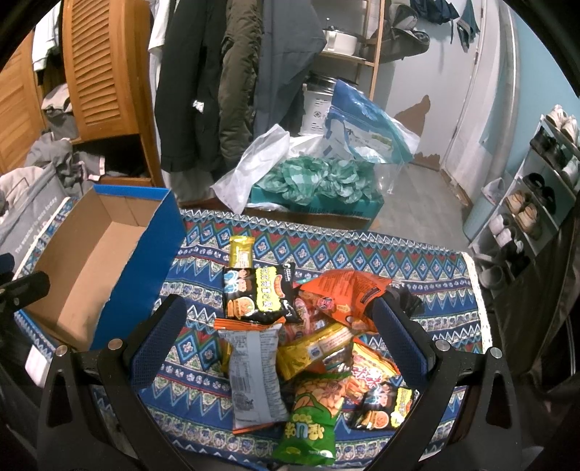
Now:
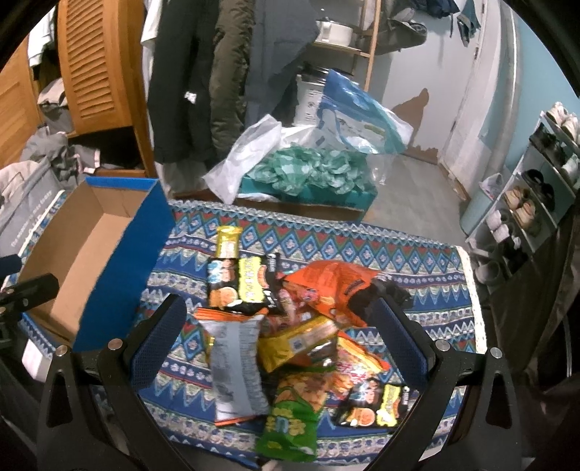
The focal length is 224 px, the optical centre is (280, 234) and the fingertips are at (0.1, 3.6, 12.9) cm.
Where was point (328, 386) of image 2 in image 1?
[344, 390]
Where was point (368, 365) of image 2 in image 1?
[383, 370]
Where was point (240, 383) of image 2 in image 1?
[260, 392]
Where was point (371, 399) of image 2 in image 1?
[385, 402]
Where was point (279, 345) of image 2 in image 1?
[297, 353]
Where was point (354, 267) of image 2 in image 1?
[368, 276]
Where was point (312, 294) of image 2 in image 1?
[328, 303]
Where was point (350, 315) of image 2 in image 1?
[367, 322]
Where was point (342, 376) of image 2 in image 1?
[358, 381]
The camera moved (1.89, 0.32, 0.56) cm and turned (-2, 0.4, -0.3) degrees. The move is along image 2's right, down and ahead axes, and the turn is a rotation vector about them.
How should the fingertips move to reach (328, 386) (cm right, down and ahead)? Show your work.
Match in image 1: (344, 390)
Lens distortion: too large to triangulate
Estimated depth ≈ 21.5 cm
Right of the camera ≈ 5.6 cm
Down from the camera ≈ 17.8 cm
Offset = (right, down, depth) - fingertips = (5.6, 17.8, 21.5) - (0.1, 3.6, 12.9) = (5.5, 14.2, 8.6) cm
Between the fingers? no
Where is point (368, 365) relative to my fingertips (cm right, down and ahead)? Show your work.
Match in image 1: (383, 370)
Lens distortion: too large to triangulate
Estimated depth ≈ 22.2 cm
Right of the camera ≈ 10.7 cm
Down from the camera ≈ 15.9 cm
Offset = (right, down, depth) - fingertips = (10.7, 15.9, 22.2) - (0.1, 3.6, 12.9) = (10.6, 12.3, 9.3) cm
Between the fingers? no
